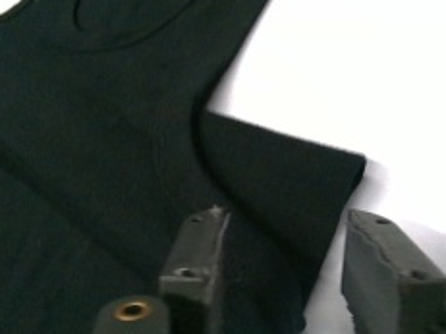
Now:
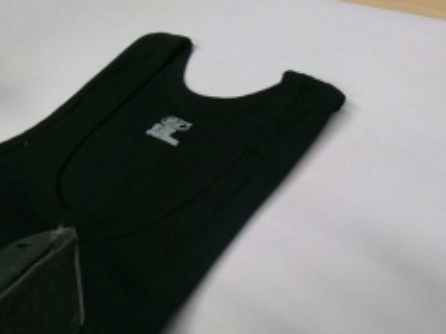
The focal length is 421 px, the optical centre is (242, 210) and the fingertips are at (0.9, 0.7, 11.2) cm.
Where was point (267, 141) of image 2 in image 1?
out of view
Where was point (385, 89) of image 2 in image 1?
out of view
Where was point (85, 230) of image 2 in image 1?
[111, 43]
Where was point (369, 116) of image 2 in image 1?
out of view
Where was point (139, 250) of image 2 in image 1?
[169, 38]
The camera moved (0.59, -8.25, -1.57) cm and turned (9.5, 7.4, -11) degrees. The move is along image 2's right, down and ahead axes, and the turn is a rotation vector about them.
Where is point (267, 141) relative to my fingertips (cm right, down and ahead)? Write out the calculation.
In image 1: out of view, so can't triangulate
Estimated depth ≈ 26.8 cm
Right of the camera = (x − centre x) × depth ÷ focal length = (267 − 242) × 26.8 ÷ 421 = 1.6 cm
Down from the camera = (y − centre y) × depth ÷ focal length = (141 − 210) × 26.8 ÷ 421 = -4.4 cm
From the fingertips = (right, down, depth) − fingertips = (1.6, -4.4, 26.8) − (0.9, 0.7, 11.2) = (0.7, -5.1, 15.6) cm
Is that point where the fingertips would close? no
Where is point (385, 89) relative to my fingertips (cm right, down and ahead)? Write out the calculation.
In image 1: out of view, so can't triangulate
Estimated depth ≈ 28.2 cm
Right of the camera = (x − centre x) × depth ÷ focal length = (385 − 242) × 28.2 ÷ 421 = 9.6 cm
Down from the camera = (y − centre y) × depth ÷ focal length = (89 − 210) × 28.2 ÷ 421 = -8.1 cm
From the fingertips = (right, down, depth) − fingertips = (9.6, -8.1, 28.2) − (0.9, 0.7, 11.2) = (8.7, -8.8, 17.0) cm
Is that point where the fingertips would close? no
